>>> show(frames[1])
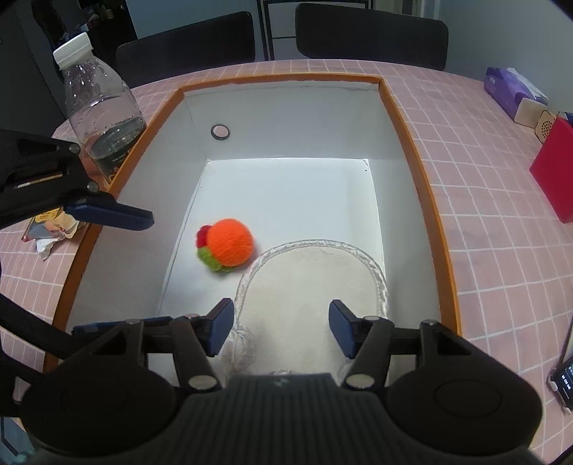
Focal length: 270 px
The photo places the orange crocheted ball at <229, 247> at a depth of 0.221 meters.
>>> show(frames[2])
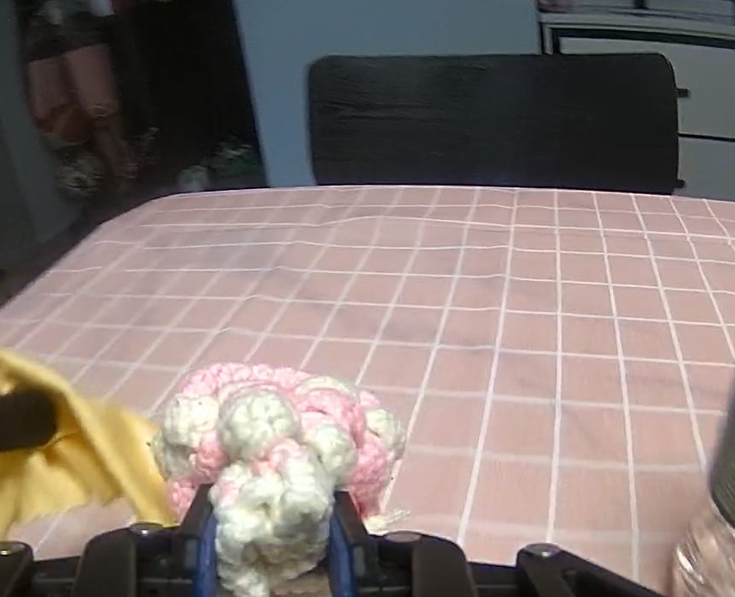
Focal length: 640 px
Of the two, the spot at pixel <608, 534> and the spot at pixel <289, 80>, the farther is the spot at pixel <289, 80>.
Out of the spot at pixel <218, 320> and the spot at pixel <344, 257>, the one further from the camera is the spot at pixel <344, 257>.
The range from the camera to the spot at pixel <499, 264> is 0.485 meters.
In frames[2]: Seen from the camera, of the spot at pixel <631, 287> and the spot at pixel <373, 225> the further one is the spot at pixel <373, 225>.
